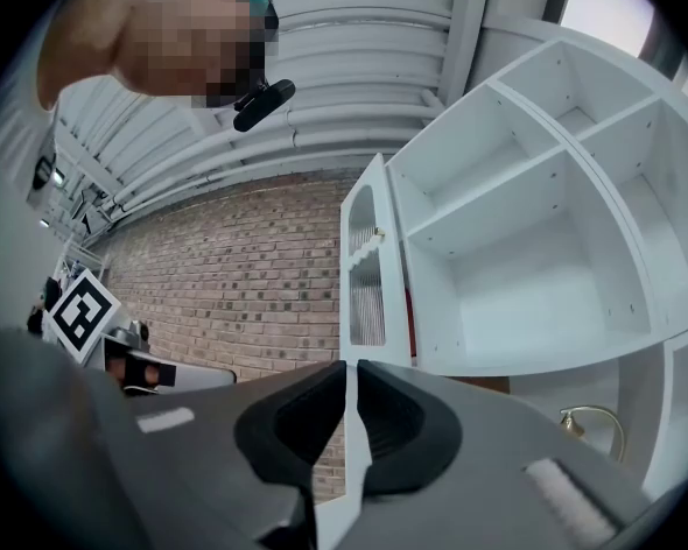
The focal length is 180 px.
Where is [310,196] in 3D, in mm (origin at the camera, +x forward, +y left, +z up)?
(1141, 231, 540)

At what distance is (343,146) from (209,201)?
1241 mm

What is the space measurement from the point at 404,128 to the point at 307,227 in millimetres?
897

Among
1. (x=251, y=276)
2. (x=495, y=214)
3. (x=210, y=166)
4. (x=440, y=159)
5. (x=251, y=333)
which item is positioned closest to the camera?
(x=495, y=214)

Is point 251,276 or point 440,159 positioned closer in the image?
point 440,159

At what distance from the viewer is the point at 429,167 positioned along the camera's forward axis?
0.522m

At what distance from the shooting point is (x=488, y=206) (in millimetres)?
287

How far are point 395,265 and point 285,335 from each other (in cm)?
68.1

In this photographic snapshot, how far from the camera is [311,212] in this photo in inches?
42.73

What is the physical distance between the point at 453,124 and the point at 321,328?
0.938 meters

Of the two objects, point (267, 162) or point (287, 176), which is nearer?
point (267, 162)

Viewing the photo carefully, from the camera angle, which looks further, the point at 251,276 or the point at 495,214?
the point at 251,276

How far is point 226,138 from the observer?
2.885 ft

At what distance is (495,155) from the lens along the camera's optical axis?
40.7 centimetres

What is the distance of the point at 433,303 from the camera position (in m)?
0.396

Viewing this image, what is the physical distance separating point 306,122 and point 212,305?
4.049 feet

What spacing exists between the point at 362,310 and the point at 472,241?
40.8 centimetres

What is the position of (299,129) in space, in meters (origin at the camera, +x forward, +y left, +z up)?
(0.947, 0.304, 0.952)

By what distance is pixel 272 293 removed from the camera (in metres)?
0.912

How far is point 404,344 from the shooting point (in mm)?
320

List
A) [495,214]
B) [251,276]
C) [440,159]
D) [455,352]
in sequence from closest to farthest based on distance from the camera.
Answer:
1. [495,214]
2. [455,352]
3. [440,159]
4. [251,276]

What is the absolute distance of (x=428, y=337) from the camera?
13.80 inches

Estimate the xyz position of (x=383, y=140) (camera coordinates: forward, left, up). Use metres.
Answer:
(0.962, -0.247, 0.878)
